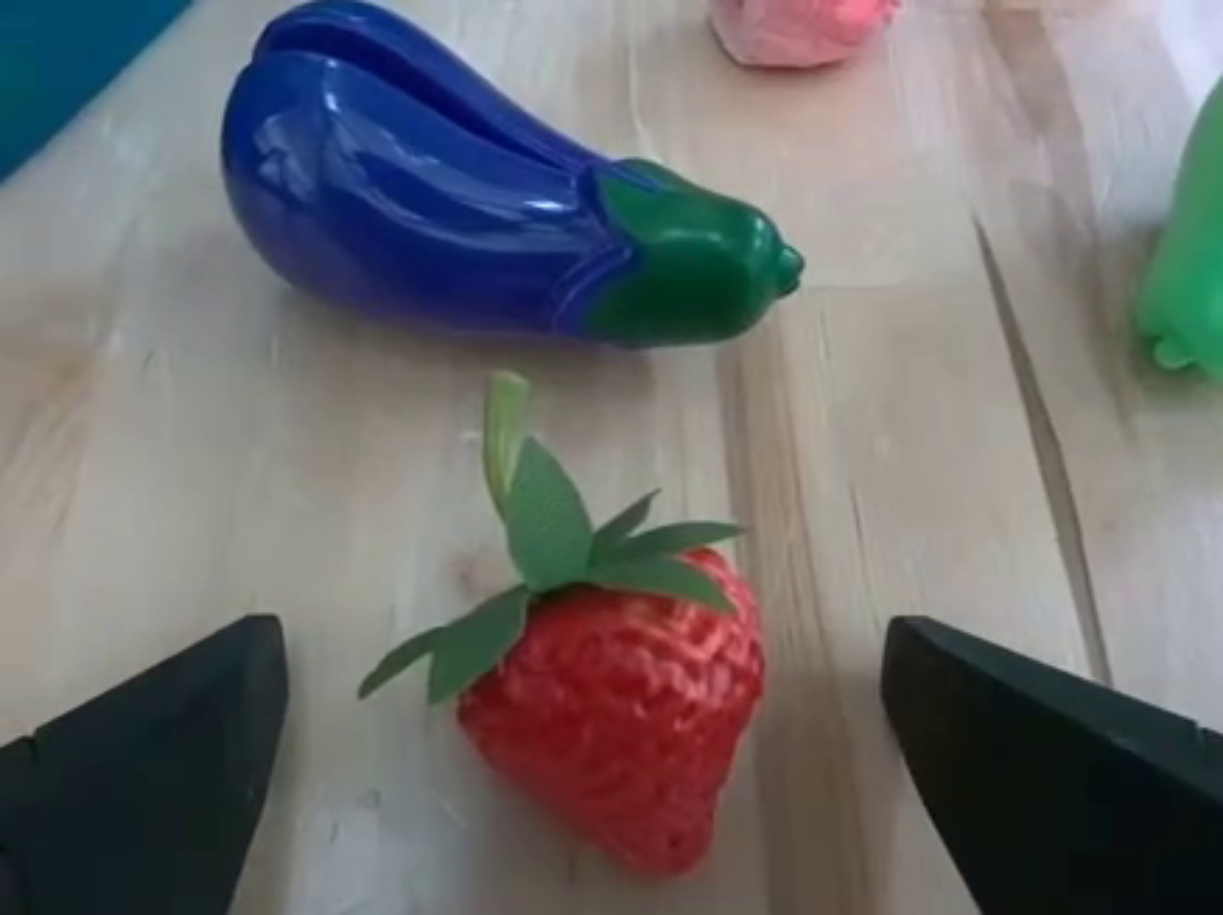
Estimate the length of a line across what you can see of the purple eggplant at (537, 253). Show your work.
Physical size ~ 6.5 cm
Edge pixels: (233, 88), (703, 343)
Apparent size = sqrt((703 - 233)**2 + (343 - 88)**2) = 535 px
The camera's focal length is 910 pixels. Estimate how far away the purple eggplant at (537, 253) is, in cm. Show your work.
Depth = focal length * physical size / apparent size = 910 * 6.5 / 535 = 11.1 cm
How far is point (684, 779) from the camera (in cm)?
8.9
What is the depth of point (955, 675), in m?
0.093
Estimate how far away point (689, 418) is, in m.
0.127
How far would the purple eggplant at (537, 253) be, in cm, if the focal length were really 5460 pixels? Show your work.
Depth = focal length * physical size / apparent size = 5460 * 6.5 / 535 = 66.3 cm
